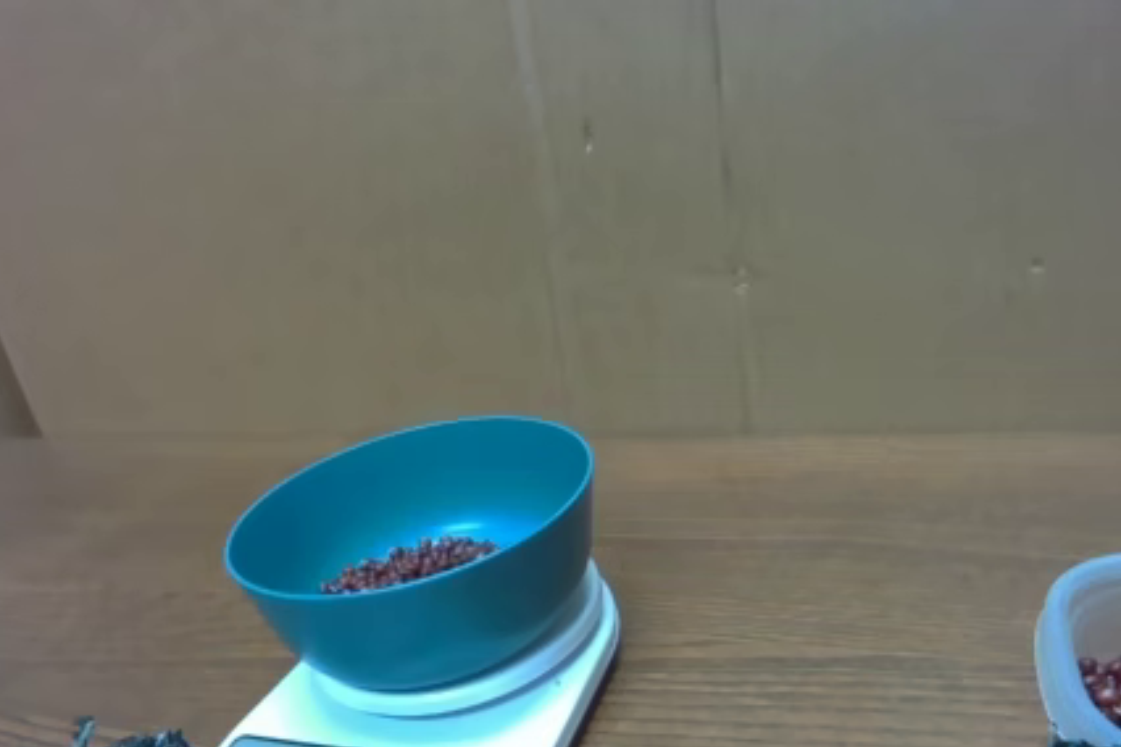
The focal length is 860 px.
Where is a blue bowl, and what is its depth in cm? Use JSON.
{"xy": [482, 477], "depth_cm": 46.6}
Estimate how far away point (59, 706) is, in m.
0.461
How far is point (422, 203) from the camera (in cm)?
65.6
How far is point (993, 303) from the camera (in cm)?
55.6
